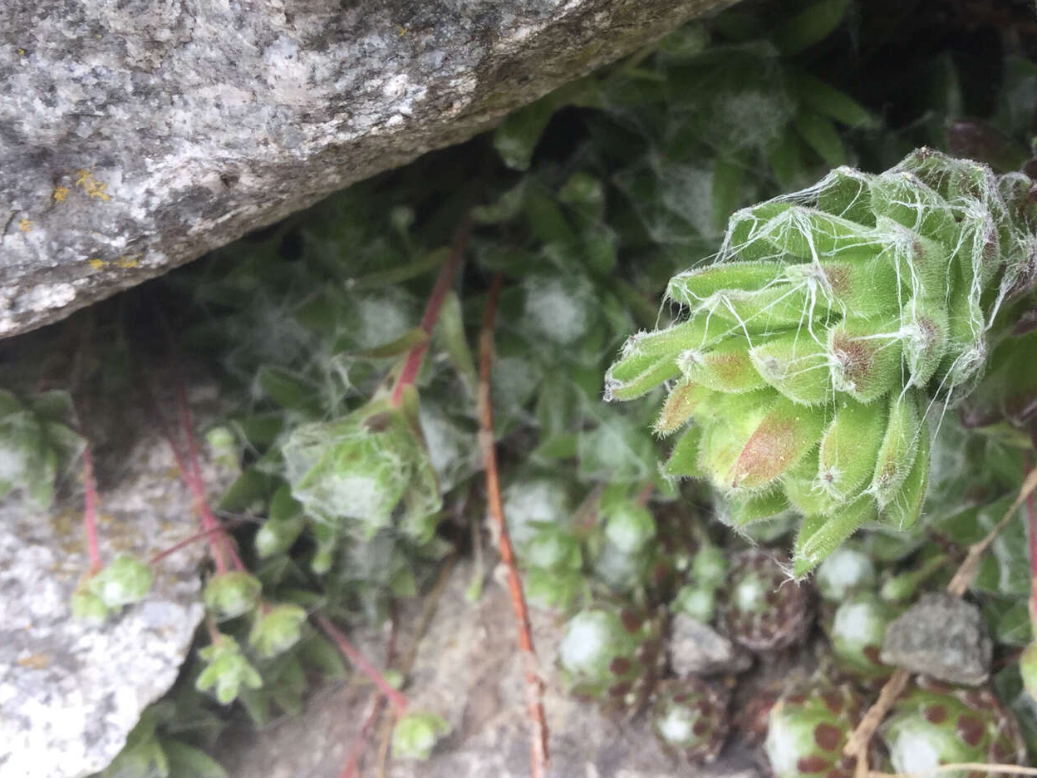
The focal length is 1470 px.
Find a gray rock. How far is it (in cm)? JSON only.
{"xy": [941, 641], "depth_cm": 18.8}
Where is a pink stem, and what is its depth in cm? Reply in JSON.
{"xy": [434, 309], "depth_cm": 19.3}
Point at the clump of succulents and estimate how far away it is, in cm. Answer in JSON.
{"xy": [837, 338], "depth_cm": 13.5}
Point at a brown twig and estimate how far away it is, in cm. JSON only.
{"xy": [902, 675], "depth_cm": 19.3}
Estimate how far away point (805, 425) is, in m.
0.14
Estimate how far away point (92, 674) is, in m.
0.18
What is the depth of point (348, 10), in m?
0.13
